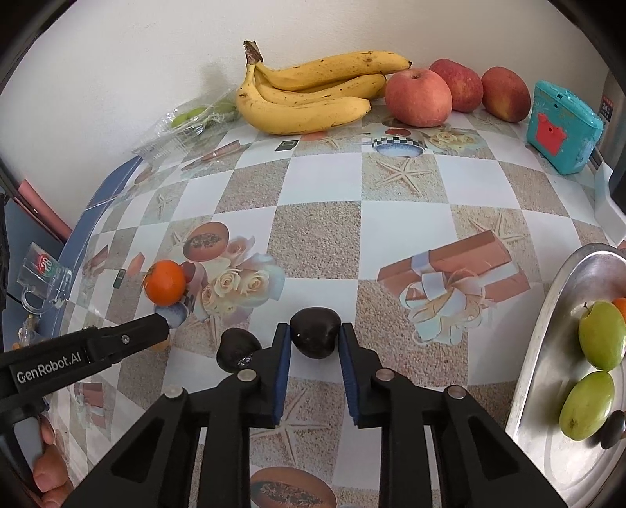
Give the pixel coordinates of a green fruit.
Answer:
[603,336]

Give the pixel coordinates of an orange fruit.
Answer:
[620,305]

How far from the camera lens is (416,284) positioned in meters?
0.13

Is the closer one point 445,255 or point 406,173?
point 445,255

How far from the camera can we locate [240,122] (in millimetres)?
314

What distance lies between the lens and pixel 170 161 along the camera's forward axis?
12.48 inches

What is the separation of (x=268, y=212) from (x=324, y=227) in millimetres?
51

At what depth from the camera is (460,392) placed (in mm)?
62

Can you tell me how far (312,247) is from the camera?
6.33 inches

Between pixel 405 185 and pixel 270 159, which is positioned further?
pixel 270 159

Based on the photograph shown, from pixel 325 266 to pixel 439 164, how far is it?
13.3cm

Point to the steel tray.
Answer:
[548, 352]

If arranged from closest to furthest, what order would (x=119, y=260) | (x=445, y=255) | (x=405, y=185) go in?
(x=445, y=255)
(x=405, y=185)
(x=119, y=260)

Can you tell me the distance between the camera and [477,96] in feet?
0.58

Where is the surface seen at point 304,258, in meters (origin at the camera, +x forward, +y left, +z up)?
(0.158, 0.005, 0.006)

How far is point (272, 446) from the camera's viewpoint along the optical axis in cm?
10.7

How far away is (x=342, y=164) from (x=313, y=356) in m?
0.16

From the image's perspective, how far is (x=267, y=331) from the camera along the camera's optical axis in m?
0.14

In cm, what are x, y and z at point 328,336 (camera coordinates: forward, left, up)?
(11.5, -0.8, -3.4)

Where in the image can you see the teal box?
(562,127)

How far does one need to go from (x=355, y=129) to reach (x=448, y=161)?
0.349ft
